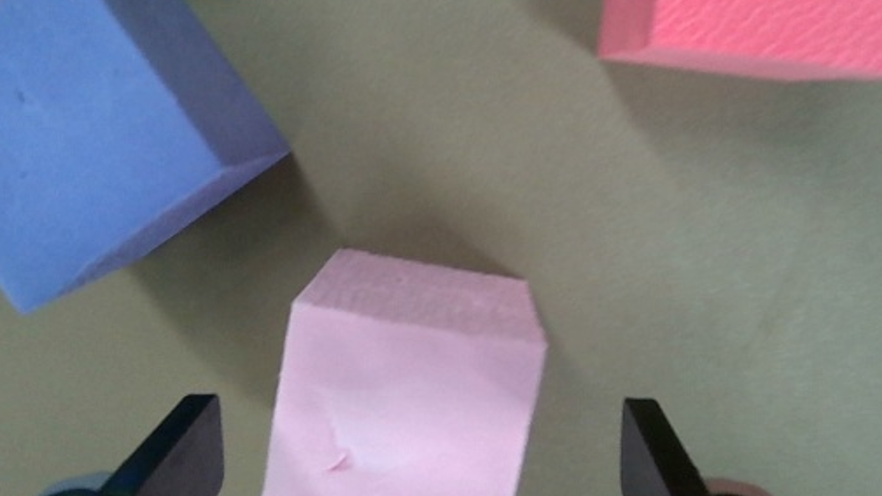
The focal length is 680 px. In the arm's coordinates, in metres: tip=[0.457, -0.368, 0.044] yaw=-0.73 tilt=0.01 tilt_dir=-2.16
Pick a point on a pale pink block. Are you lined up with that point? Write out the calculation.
Pale pink block: pixel (413, 363)
Spot straight below the gripper: (421, 435)
Offset right in the image: about -0.001 m
Offset up in the image: about 0.021 m
Image right, in the arm's axes = (cos(yaw), sin(yaw)) = (cos(-0.73), sin(-0.73)) = (0.745, -0.667)
Image up, in the arm's axes = (-sin(yaw), cos(yaw)) = (0.667, 0.745)
Move = offset right * image right + offset up * image up = -0.001 * (0.745, -0.667) + 0.021 * (0.667, 0.745) = (0.013, 0.016) m
New position = tip + move = (0.457, -0.368) + (0.013, 0.016) = (0.470, -0.352) m
Length of the move = sqrt(0.013^2 + 0.016^2) = 0.021 m
Lined up (within 0.02 m)? 0.021 >= 0.02, so no
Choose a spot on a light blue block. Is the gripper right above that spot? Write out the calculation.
Light blue block: pixel (79, 123)
Spot straight below the gripper: (421, 435)
Offset right in the image: about -0.074 m
Offset up in the image: about 0.077 m
Image right, in the arm's axes = (cos(yaw), sin(yaw)) = (cos(-0.73), sin(-0.73)) = (0.745, -0.667)
Image up, in the arm's axes = (-sin(yaw), cos(yaw)) = (0.667, 0.745)
Move = offset right * image right + offset up * image up = -0.074 * (0.745, -0.667) + 0.077 * (0.667, 0.745) = (-0.004, 0.107) m
New position = tip + move = (0.457, -0.368) + (-0.004, 0.107) = (0.453, -0.261) m
Length of the move = sqrt((-0.004)^2 + 0.107^2) = 0.107 m
Lined up (within 0.02 m)? 0.107 >= 0.02, so no
